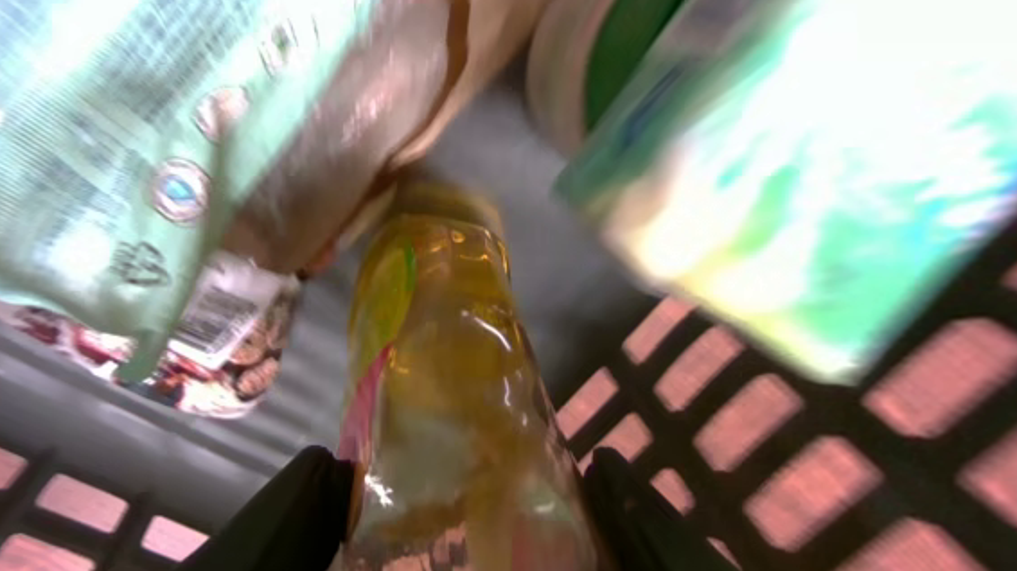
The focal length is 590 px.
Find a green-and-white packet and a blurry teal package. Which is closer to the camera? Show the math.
Green-and-white packet: at (115, 110), depth ≈ 10.9 cm
Blurry teal package: at (814, 146), depth ≈ 7.5 cm
Compare the depths: 7.5 < 10.9
Closer to the camera: blurry teal package
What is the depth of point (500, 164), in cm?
18.3
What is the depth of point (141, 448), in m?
0.212
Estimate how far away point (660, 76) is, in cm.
8.3
